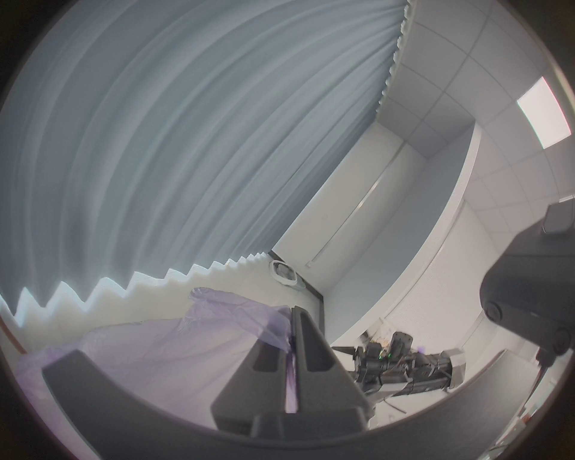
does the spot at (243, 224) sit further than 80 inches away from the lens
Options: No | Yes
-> No
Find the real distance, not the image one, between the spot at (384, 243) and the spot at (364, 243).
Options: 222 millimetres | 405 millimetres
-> 405 millimetres
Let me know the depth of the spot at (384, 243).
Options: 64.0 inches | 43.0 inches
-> 64.0 inches
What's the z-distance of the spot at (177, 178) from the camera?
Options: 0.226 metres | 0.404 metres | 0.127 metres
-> 0.404 metres
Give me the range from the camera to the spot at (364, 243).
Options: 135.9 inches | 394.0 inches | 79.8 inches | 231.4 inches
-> 79.8 inches
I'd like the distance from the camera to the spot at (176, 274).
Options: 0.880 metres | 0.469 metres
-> 0.880 metres
